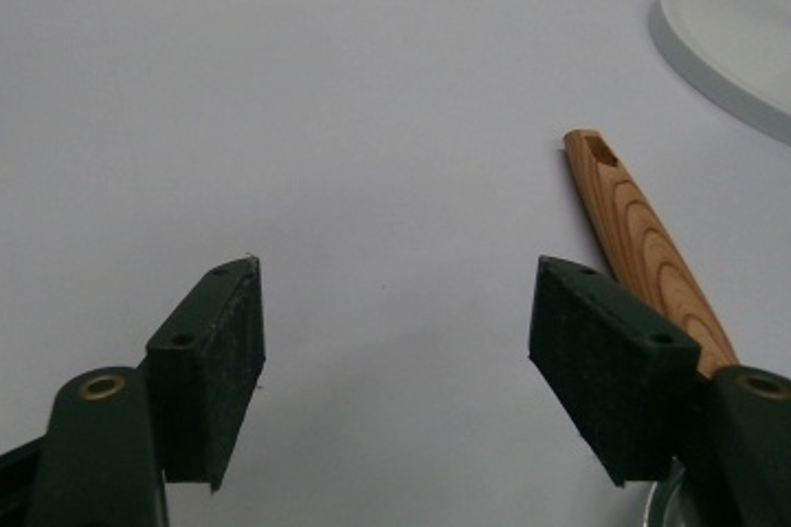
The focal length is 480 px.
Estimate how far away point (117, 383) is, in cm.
6.7
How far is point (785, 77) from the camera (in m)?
0.25
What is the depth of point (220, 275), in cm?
9.2
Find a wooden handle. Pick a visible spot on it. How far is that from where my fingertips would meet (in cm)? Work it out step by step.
Where the fingertips would meet: at (390, 295), depth ~ 11.4 cm
Wooden handle: at (644, 260), depth ~ 15.2 cm
Ahead = object depth - fingertip depth = 15.2 - 11.4 = 3.8 cm
Right of the fingertips ~ 8.5 cm
Down from the fingertips ~ -0.9 cm
Distance = sqrt(ahead**2 + right**2 + down**2) = sqrt(3.8**2 + 8.5**2 + (-0.9)**2) = 9.4 cm
